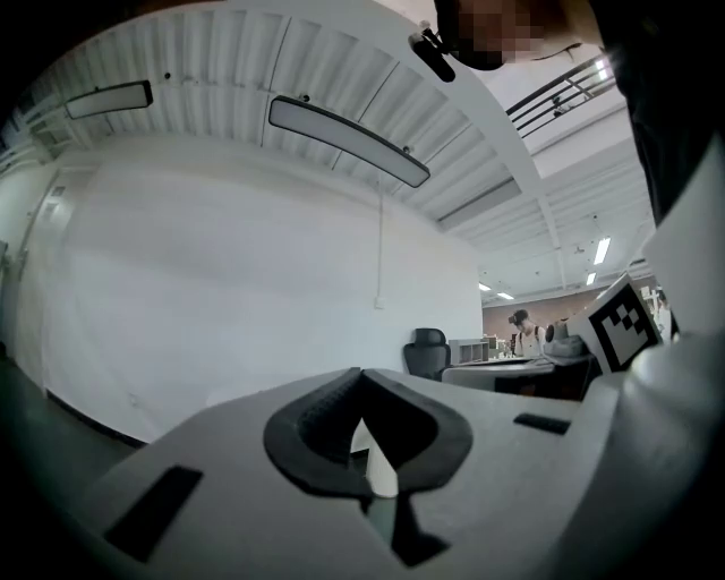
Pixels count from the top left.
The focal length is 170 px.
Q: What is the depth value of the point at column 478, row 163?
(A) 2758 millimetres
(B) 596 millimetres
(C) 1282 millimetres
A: C
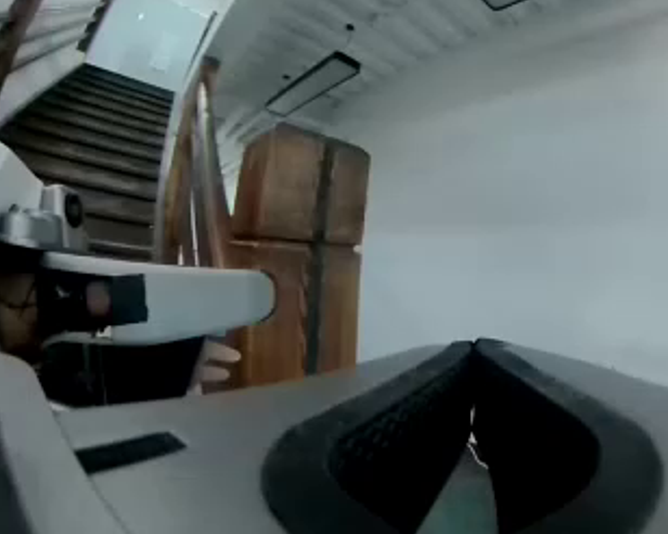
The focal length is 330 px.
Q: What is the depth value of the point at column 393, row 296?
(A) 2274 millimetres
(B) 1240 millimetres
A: A
